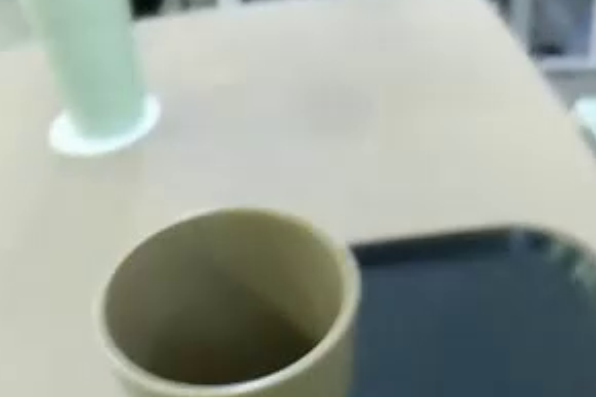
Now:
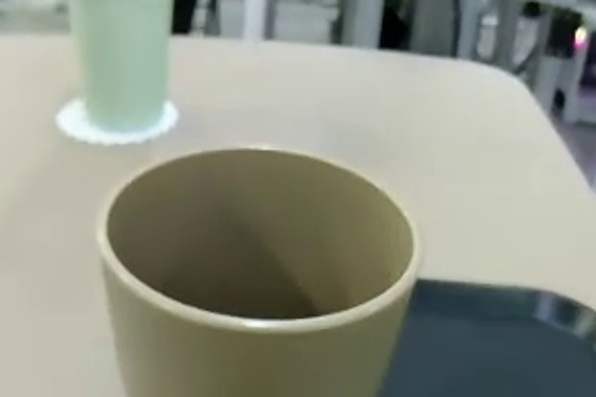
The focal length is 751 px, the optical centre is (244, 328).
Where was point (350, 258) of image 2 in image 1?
[309, 287]
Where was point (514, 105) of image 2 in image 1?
[477, 28]
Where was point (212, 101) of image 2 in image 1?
[188, 86]
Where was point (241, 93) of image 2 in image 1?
[214, 71]
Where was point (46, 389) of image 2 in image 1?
out of view
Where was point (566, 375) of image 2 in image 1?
[547, 304]
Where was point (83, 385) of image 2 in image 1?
out of view
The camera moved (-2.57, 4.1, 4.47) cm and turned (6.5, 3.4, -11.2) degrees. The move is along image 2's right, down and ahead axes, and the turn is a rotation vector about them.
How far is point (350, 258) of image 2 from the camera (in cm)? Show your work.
Same point in image 1: (309, 287)
Lens distortion: small
With the camera's turn undone = (309, 287) rotated by (-6.5, -3.4, 11.2) degrees = (263, 381)
Parallax in y = 381 - 258 = 123 px
Pixels from centre = 381 - 328 = 53 px
Depth = (focal length * move down - pixels from centre * move ahead) / parallax = (751 * 4.1 - 53 * 4.47) / 123 = (3079.1 - 236.91) / 123 = 2842.19 / 123 = 23.1 cm
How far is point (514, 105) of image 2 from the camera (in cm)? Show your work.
Same point in image 1: (477, 28)
Lens distortion: too large to triangulate
Estimated depth: about 66.3 cm
